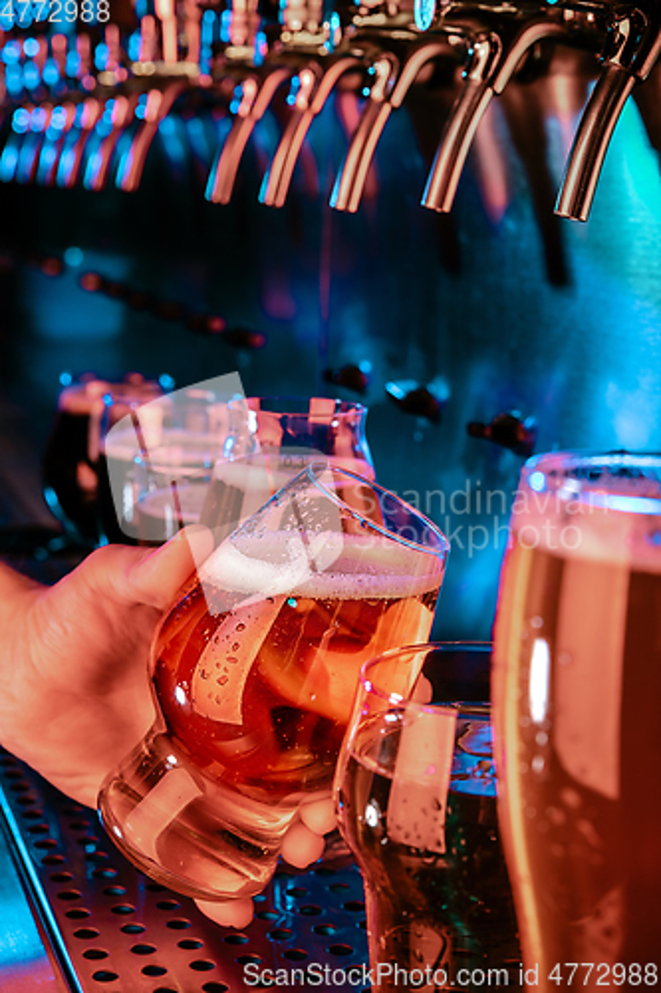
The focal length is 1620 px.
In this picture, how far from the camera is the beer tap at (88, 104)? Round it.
About 121 cm

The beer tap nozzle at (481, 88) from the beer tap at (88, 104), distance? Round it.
About 58 cm

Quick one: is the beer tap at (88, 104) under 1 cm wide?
No

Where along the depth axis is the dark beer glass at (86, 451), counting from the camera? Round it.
About 113 cm

